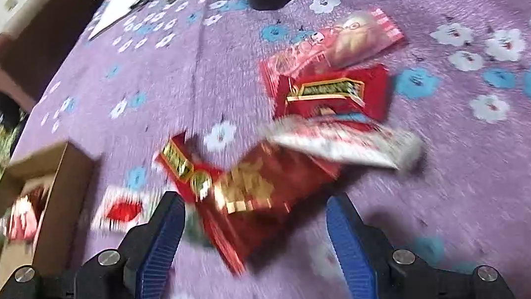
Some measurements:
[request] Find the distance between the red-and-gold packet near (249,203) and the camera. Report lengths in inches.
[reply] about 5.5 inches
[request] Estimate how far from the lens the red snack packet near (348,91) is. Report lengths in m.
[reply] about 0.158 metres
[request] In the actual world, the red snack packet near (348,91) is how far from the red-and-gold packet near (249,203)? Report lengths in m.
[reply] about 0.078 metres
